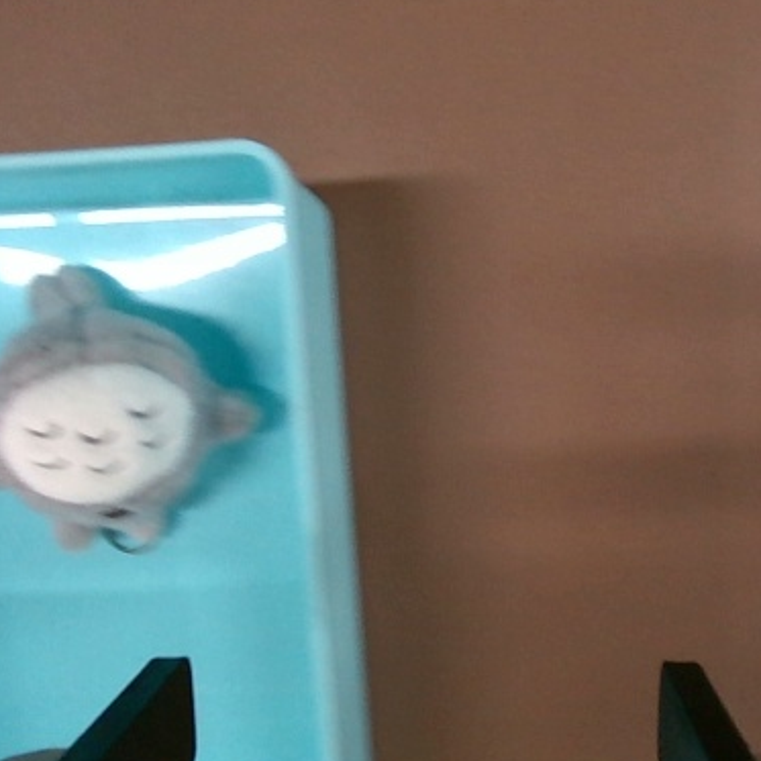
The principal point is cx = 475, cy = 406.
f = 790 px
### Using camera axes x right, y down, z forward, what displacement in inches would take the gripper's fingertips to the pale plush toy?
(-4.9, -2.3, 4.9)

